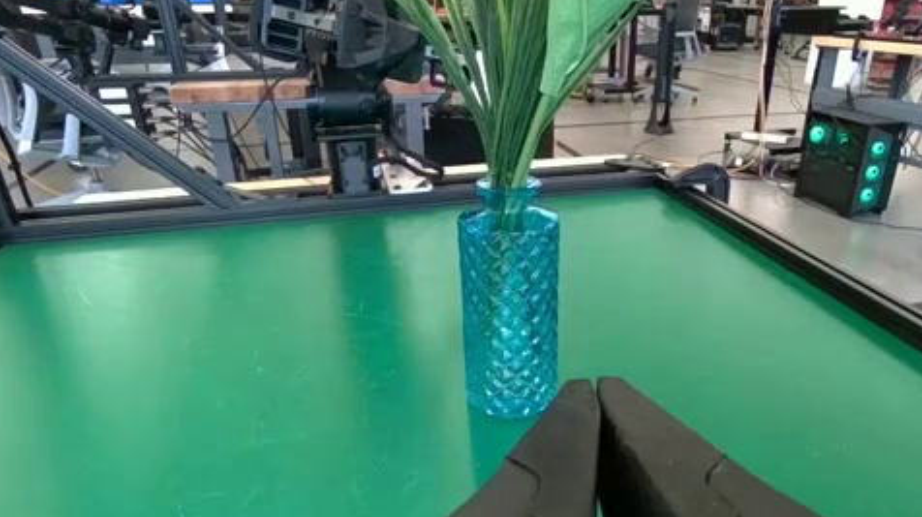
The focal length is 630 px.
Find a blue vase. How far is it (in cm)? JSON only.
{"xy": [508, 231], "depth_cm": 32.7}
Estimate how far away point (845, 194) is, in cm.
320.3
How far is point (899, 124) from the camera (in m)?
3.015
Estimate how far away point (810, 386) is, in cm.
39.2
